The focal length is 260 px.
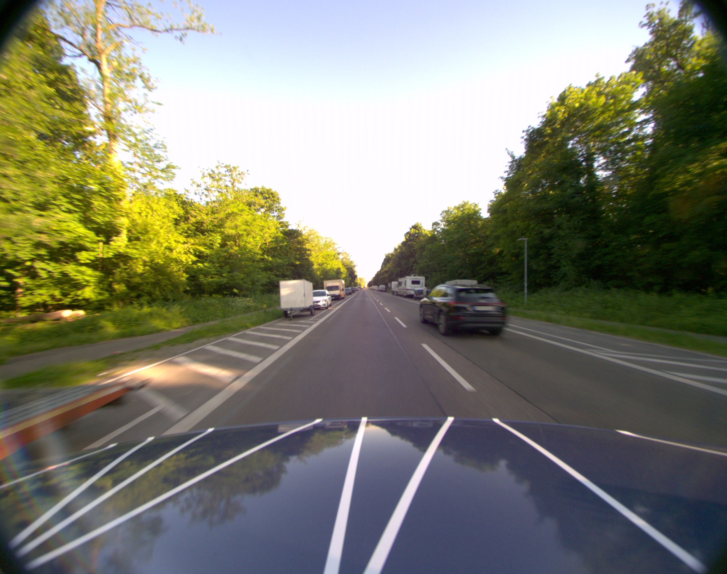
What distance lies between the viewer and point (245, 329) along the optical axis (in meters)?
10.9

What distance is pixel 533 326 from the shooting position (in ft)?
17.4

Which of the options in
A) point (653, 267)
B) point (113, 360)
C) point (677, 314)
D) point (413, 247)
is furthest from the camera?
point (413, 247)

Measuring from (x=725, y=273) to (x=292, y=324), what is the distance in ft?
76.3

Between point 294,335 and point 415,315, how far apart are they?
7.23 metres

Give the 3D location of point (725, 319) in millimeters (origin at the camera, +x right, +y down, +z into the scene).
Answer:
(12105, 996, 8572)

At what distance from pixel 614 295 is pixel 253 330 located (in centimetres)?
2022

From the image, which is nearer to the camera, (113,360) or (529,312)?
(529,312)

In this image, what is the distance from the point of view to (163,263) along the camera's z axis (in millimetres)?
15676

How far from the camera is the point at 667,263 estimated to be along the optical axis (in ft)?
48.7

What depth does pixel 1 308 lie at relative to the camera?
1713cm

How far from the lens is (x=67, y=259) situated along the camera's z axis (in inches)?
670

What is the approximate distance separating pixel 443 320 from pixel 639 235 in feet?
61.1

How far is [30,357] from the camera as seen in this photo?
827 centimetres

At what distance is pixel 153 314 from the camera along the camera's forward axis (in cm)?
1196

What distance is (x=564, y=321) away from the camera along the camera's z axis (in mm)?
10917

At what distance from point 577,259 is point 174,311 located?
2504cm

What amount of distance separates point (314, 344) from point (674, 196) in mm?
22275

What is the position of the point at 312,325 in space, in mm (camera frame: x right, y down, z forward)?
(-2413, 1631, 11622)

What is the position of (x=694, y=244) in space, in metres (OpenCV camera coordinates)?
(17.98, -2.49, 13.92)

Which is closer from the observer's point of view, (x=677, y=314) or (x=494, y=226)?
(x=677, y=314)

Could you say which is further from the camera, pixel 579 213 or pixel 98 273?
pixel 579 213

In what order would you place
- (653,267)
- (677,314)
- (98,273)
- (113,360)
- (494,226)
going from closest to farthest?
1. (113,360)
2. (677,314)
3. (98,273)
4. (653,267)
5. (494,226)
